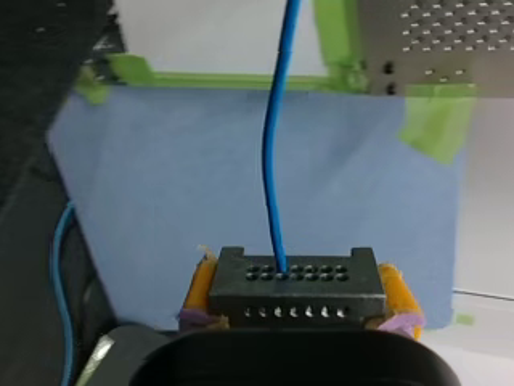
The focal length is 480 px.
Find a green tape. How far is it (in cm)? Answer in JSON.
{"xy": [439, 103], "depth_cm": 53.4}
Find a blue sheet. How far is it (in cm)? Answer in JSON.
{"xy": [158, 150], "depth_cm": 76.8}
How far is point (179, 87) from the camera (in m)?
0.706
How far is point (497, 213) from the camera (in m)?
0.794
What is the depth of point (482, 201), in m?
0.792
